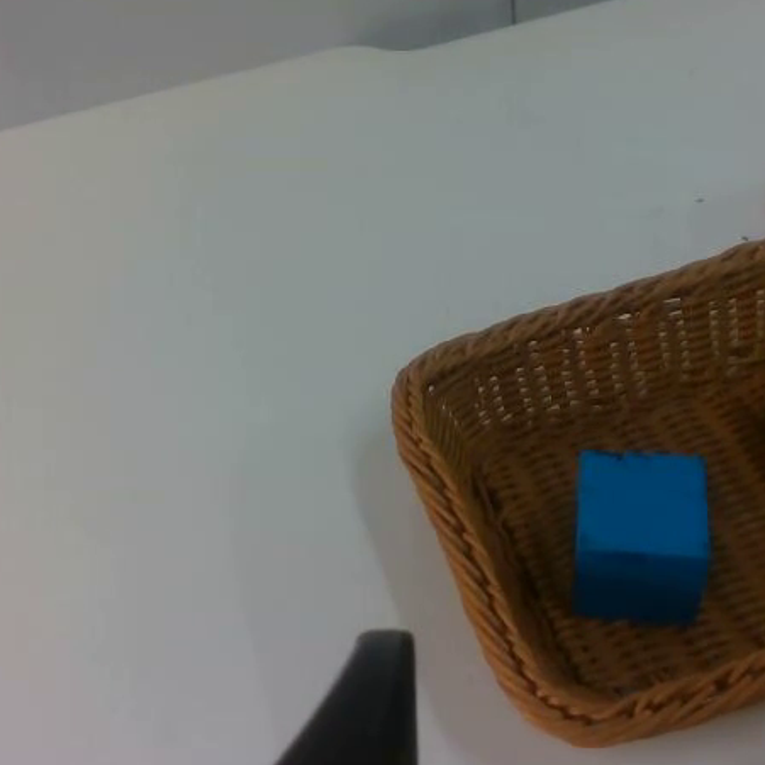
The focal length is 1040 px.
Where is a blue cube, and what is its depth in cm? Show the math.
Location: (642, 523)
Opposite edges: (640, 621), (646, 453)
Span in pixels = √((646 − 640)² + (621 − 453)²) = 168 px
Actual span ≈ 6.8 cm
Distance = focal length × actual span / span in pixels = 1040 × 6.8 / 168 = 42.1 cm
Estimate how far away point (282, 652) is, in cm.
43.6
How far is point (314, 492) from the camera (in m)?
0.490
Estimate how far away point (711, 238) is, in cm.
58.9
